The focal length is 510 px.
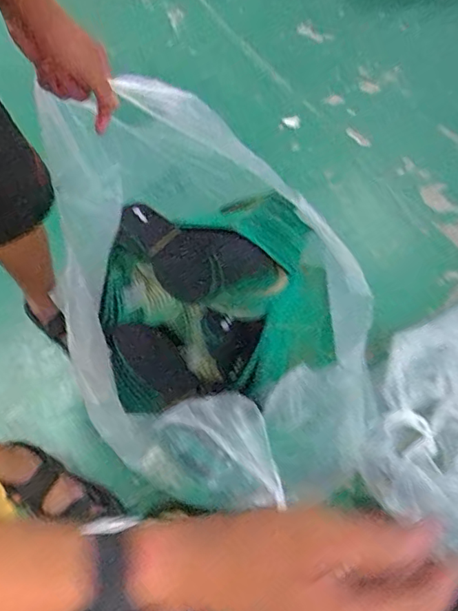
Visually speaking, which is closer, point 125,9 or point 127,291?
point 127,291

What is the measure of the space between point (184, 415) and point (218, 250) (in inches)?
11.35

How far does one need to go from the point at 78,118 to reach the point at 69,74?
0.114 metres

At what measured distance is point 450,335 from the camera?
2.620 ft

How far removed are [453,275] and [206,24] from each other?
109.4 cm

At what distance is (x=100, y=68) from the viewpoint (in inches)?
20.59

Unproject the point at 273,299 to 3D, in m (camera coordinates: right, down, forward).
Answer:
(0.069, -0.008, 0.787)

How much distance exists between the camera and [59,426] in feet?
3.130

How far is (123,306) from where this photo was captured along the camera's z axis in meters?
0.838

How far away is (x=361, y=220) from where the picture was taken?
1213 mm

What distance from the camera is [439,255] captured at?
1104mm

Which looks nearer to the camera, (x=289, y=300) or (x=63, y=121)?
(x=63, y=121)

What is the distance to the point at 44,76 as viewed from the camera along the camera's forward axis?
544 mm

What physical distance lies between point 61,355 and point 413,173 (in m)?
0.891

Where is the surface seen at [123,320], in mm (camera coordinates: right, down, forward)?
(-173, 26, 837)

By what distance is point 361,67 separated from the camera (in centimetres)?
142.9

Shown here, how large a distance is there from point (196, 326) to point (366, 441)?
32.9 cm

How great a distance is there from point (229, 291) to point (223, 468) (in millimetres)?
277

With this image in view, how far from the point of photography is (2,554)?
0.733 feet

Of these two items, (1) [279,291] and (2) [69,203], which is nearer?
(2) [69,203]

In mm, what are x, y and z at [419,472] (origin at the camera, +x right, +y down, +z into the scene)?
(288, 253, 756)

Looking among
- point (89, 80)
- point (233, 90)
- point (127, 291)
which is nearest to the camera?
point (89, 80)

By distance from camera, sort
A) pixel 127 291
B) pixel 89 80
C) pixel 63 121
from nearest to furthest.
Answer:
1. pixel 89 80
2. pixel 63 121
3. pixel 127 291
